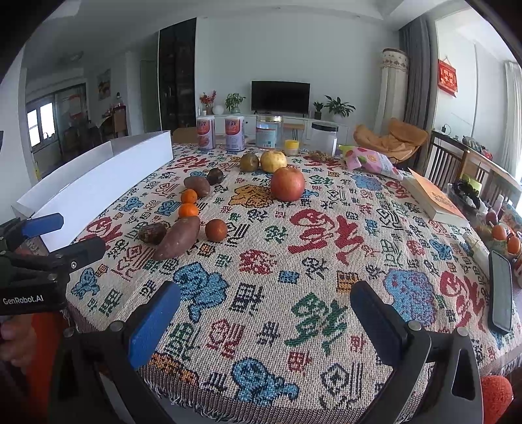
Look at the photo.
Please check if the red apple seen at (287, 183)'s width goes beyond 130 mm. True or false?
false
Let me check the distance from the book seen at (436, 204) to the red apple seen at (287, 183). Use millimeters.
362 mm
